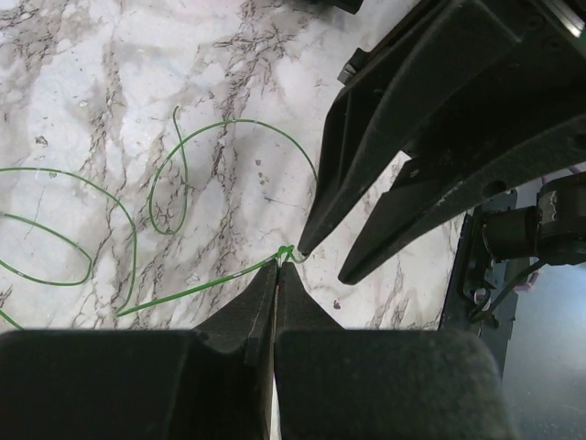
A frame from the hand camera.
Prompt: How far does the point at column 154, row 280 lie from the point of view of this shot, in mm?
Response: 272mm from the camera.

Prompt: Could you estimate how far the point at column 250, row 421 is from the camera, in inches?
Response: Depth: 3in.

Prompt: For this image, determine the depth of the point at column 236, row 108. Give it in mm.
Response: Somewhere near 333mm.

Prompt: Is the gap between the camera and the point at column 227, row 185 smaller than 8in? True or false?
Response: False

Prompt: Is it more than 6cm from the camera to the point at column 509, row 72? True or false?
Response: True

